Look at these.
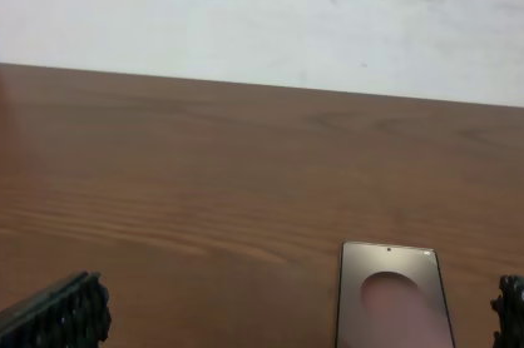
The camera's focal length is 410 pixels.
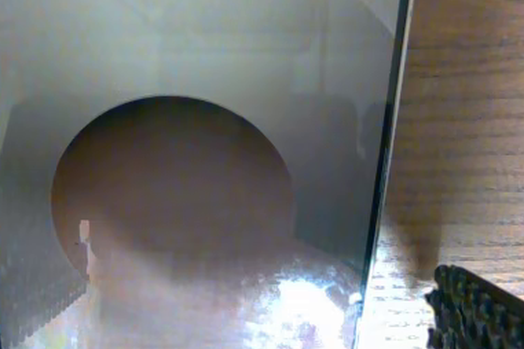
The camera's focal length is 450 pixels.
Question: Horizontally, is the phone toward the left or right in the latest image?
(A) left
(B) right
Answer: (A)

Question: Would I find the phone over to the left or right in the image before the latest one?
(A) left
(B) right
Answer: (B)

